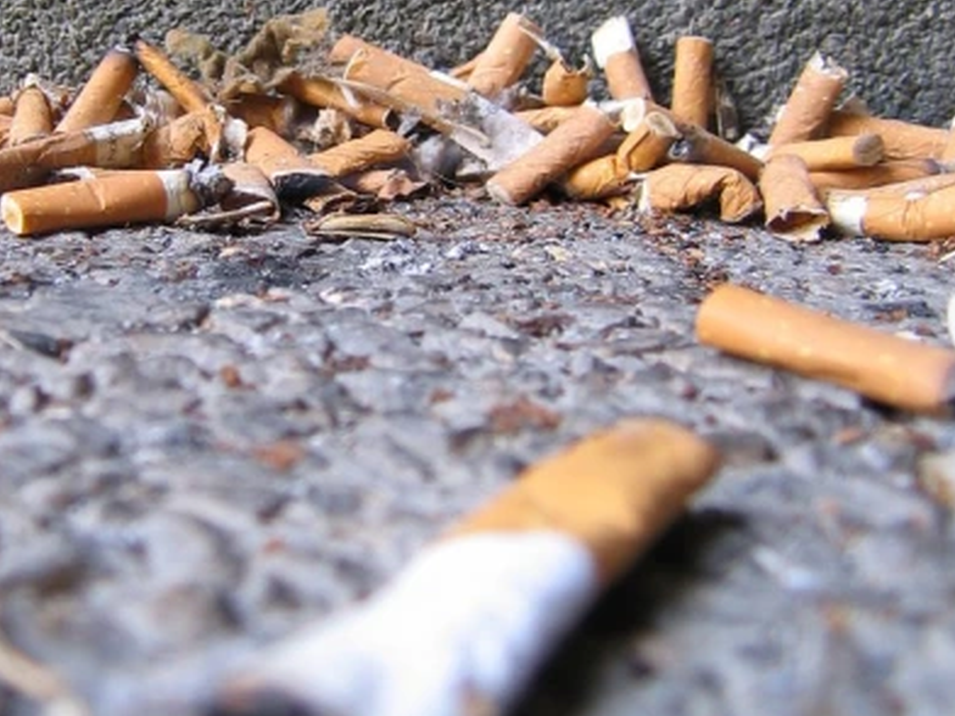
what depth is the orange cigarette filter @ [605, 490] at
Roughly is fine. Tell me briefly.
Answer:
I'd say 0.11 m.
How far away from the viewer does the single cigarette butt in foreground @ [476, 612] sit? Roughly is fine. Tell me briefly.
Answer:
About 0.09 m.
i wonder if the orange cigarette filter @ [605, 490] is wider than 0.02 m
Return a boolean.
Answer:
false
